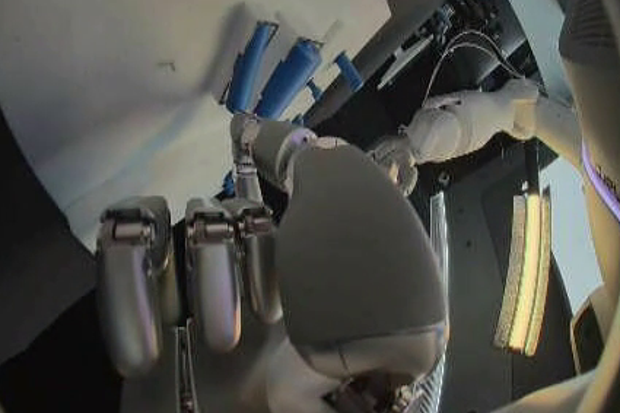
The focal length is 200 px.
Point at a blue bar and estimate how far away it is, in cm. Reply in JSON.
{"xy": [239, 98], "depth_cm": 11.7}
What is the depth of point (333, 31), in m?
0.172
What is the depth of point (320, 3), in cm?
12.3
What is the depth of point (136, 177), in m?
0.124
